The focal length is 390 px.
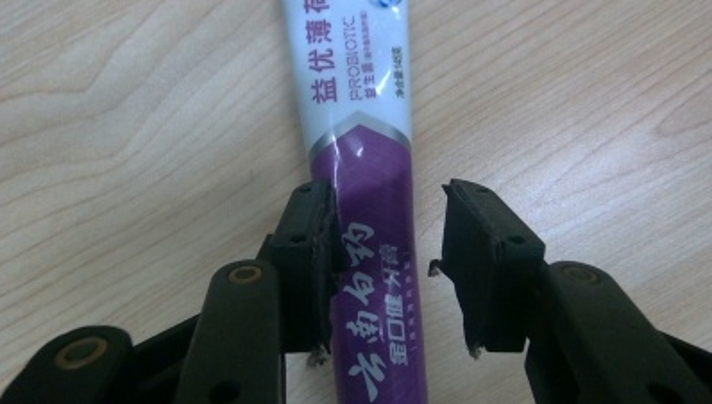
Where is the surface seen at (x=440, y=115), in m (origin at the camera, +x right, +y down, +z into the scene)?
(0.030, -0.031, 0.139)

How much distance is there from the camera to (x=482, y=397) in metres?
0.147

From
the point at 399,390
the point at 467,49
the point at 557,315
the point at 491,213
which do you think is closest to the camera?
the point at 557,315

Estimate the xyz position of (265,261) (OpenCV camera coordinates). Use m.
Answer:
(-0.018, 0.012, 0.076)

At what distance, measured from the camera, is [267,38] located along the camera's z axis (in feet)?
0.444

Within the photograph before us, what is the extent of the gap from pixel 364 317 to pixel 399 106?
0.216ft

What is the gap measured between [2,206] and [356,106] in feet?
0.435

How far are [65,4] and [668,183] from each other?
0.226 metres

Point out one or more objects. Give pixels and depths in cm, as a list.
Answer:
- toothpaste tube (369, 192): 11.8 cm

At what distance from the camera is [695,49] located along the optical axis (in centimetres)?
13.9

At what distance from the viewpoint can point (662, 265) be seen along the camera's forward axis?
0.475 ft

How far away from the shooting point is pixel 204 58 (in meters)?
0.135

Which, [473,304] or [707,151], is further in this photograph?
[707,151]

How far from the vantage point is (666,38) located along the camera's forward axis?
0.456 feet

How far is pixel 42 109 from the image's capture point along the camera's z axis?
13.5cm

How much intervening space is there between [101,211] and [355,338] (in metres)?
0.102

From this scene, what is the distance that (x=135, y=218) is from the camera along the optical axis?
0.139m

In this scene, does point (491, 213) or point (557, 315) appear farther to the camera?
point (491, 213)
